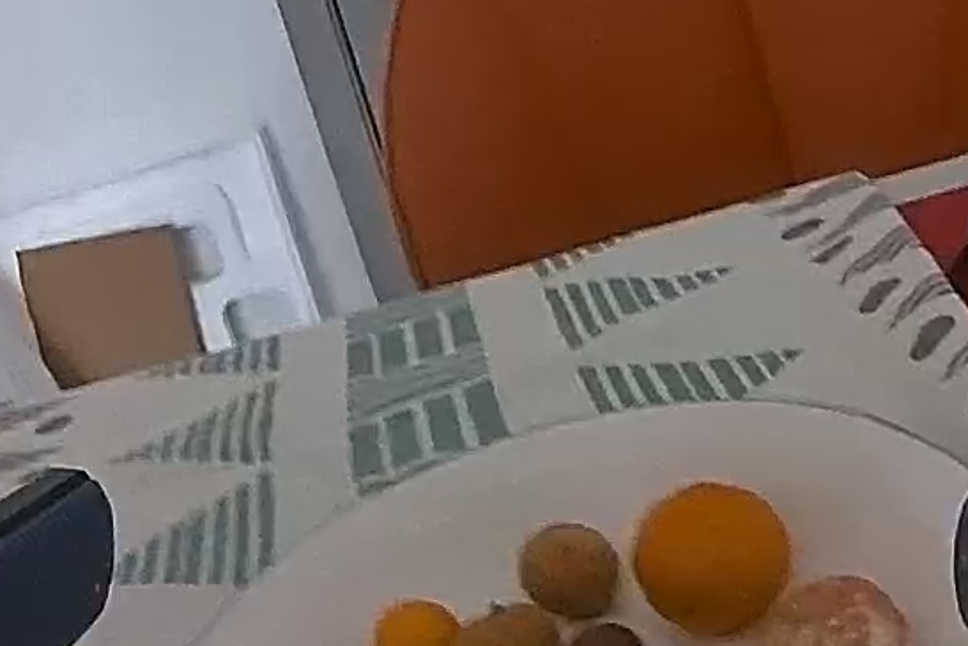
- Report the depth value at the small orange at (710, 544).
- About 0.306 meters.
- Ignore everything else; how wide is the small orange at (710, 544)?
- Close to 0.038 meters.
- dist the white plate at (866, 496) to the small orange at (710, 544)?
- My estimate is 0.041 meters.
